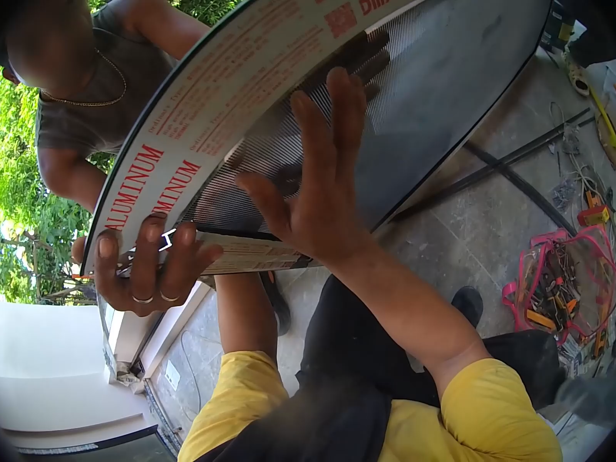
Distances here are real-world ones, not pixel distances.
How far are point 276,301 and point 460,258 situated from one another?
1.946ft

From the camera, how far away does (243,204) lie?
181 millimetres

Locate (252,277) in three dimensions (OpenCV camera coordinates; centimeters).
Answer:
(-8.0, 6.6, 33.1)

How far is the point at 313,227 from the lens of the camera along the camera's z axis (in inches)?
6.97

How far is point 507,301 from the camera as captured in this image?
0.472m

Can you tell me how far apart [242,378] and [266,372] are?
0.140 ft

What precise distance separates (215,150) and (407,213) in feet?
2.047

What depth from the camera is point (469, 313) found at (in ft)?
1.688

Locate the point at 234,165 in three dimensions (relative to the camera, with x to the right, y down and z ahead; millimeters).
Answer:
(-53, -47, 159)

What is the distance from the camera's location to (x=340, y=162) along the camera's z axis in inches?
6.29

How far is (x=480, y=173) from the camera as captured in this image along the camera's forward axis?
0.553 m

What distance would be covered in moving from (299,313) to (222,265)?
1.915 ft

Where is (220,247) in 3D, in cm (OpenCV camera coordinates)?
(-6.9, 1.3, 17.7)

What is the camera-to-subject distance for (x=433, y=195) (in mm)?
615

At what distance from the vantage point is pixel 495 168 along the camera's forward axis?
527 mm

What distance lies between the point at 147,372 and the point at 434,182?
6.348 feet

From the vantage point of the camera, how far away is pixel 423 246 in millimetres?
626
